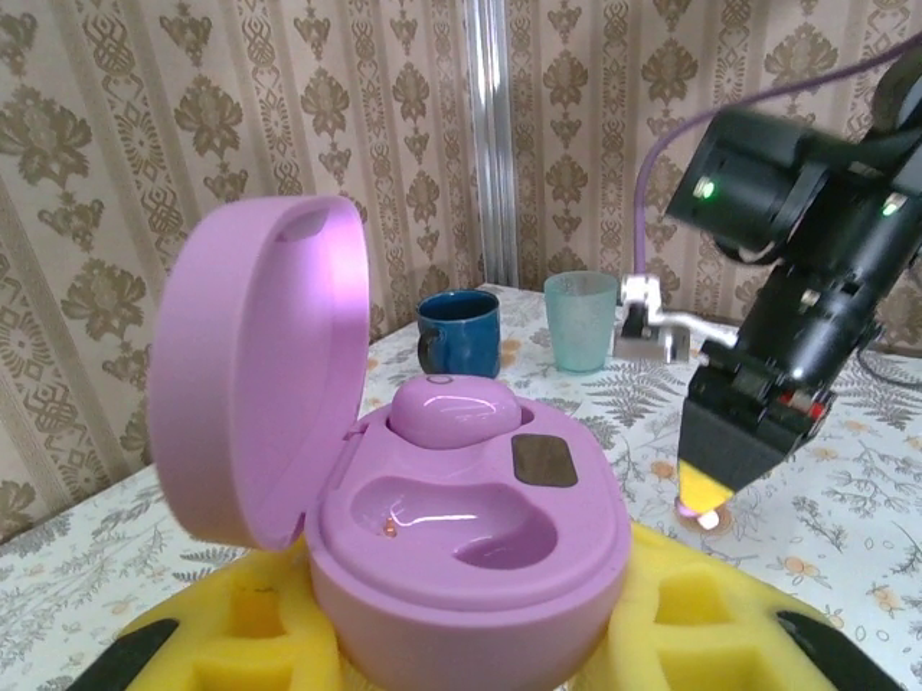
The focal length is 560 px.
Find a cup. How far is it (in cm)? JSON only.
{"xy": [471, 327], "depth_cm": 57.0}
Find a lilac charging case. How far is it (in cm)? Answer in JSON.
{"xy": [458, 514], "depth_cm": 7.2}
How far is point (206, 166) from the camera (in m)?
0.537
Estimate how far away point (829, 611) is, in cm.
33.5
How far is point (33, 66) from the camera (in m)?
0.421
